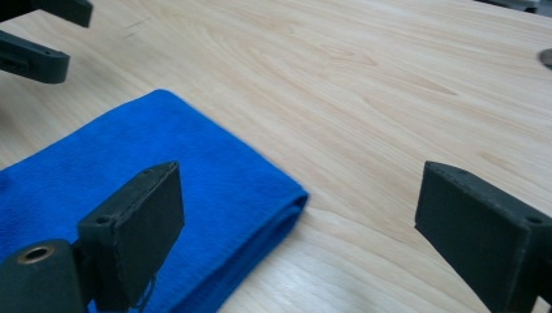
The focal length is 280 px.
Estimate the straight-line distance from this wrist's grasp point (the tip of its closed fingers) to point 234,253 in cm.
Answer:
5.2

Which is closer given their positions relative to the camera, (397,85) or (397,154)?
(397,154)

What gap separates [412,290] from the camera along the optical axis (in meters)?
0.141

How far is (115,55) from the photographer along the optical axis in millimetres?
296

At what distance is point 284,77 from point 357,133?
90 mm

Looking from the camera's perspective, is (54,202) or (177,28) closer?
(54,202)

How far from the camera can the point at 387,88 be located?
0.241 m

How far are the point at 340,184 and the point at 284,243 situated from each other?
0.174 ft

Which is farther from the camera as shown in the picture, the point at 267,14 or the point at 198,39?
the point at 267,14

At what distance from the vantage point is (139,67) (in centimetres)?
28.0

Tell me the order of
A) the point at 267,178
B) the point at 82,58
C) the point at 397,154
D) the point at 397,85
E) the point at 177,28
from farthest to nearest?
the point at 177,28 → the point at 82,58 → the point at 397,85 → the point at 397,154 → the point at 267,178

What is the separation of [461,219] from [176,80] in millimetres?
250

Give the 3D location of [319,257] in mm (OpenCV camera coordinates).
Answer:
(24, 55, 154)

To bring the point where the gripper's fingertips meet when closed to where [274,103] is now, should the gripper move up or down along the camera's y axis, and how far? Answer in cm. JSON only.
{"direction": "up", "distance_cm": 5.0}

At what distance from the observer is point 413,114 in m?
0.220

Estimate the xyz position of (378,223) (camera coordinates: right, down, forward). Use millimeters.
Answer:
(60, 39, 164)

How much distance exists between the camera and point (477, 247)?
7.2 centimetres

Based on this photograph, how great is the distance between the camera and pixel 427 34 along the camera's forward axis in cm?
29.4

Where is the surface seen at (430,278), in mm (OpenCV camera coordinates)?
(80, 63, 144)

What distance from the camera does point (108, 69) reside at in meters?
0.279

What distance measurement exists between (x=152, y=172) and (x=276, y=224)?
0.075 meters

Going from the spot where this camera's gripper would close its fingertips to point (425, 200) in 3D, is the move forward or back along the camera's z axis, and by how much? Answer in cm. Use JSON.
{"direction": "back", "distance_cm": 1.9}

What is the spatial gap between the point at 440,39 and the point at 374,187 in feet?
0.669

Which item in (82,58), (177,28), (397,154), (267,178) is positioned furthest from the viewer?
(177,28)

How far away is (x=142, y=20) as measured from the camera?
0.346 m

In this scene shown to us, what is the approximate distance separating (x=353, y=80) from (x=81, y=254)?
0.236 metres

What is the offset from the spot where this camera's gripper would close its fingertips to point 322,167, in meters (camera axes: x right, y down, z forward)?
(0.023, 0.001, 0.079)
